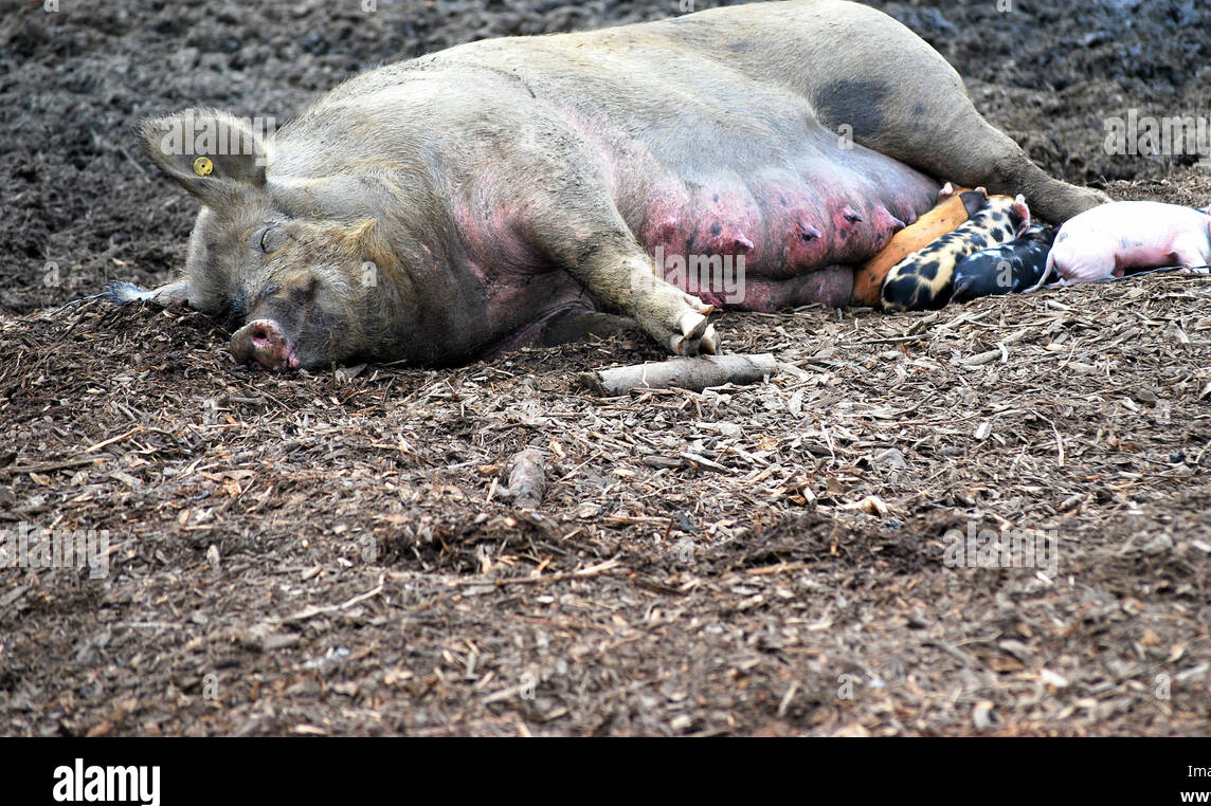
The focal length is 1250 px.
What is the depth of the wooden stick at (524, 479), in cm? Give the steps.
Edges: (529, 447), (529, 510)
True span: about 18.5 cm
Span in pixels = 510 - 447 = 63 px
Depth = focal length * true span / span in pixels = 1250 * 18.5 / 63 = 367.1 cm
